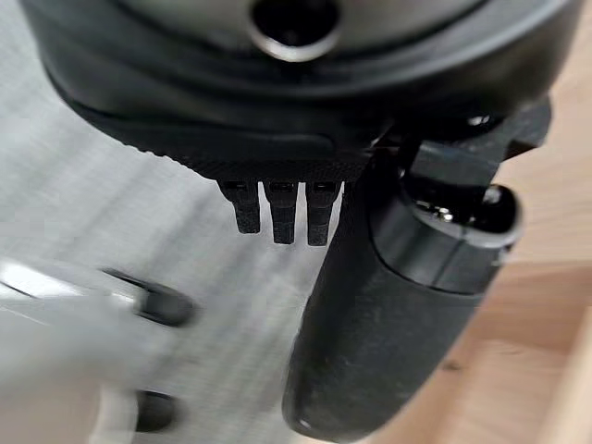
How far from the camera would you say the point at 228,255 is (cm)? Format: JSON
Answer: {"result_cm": 62.9}
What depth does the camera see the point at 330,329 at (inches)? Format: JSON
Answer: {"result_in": 3.4}
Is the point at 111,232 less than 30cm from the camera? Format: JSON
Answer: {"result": false}
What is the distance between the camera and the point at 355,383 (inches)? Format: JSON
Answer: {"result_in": 3.5}
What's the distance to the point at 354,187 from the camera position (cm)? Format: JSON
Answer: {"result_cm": 7.5}
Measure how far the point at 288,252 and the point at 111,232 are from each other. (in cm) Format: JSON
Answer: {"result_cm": 36.9}
